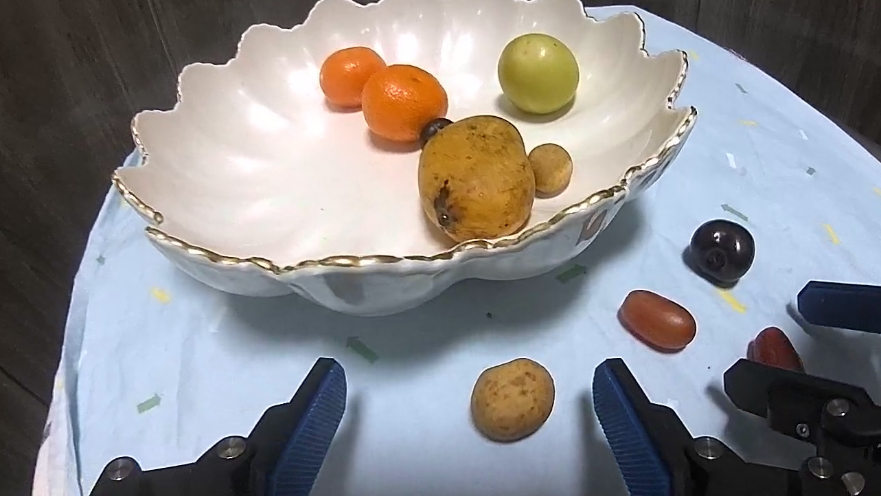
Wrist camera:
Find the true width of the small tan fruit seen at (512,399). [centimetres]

Approx. 2.7 cm

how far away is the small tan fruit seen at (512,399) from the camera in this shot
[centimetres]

Approx. 11.7 cm

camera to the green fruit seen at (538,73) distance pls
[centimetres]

Approx. 21.4 cm

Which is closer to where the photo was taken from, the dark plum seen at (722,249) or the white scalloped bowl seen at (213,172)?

The dark plum

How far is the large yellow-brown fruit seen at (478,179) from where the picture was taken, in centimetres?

Approx. 15.2 cm

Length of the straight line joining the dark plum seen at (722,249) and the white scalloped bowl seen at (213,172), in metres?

Approx. 0.253 m

